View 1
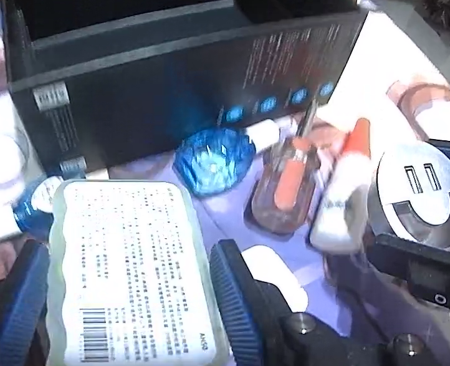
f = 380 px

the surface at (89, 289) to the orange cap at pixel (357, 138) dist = 16 centimeters
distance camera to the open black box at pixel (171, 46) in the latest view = 14 centimeters
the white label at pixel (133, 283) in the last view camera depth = 11 centimeters
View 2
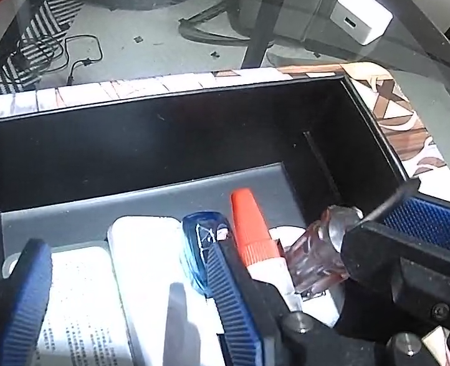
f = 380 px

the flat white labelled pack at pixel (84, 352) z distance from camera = 13 centimeters
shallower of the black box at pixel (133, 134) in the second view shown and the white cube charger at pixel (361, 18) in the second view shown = the black box
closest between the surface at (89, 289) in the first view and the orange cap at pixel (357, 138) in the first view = the surface at (89, 289) in the first view
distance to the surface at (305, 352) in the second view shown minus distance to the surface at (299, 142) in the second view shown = -13 centimeters
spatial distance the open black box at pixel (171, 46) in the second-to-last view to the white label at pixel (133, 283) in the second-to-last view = 9 centimeters
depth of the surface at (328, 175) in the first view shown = 21 centimeters
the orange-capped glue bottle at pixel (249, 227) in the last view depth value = 16 centimeters
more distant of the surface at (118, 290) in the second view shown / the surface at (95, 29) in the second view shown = the surface at (95, 29) in the second view shown
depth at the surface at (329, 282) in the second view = 15 centimeters
